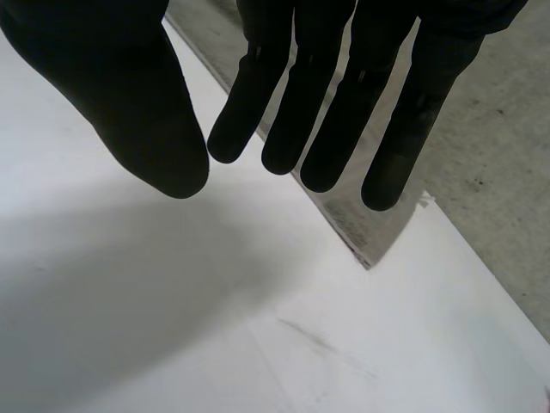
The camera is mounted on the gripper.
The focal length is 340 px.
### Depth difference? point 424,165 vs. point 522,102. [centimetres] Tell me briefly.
Around 9.6 cm, I think.

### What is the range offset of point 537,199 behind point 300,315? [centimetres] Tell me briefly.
About 32.4 cm further away.

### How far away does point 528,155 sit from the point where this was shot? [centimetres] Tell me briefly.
Around 53.3 cm.

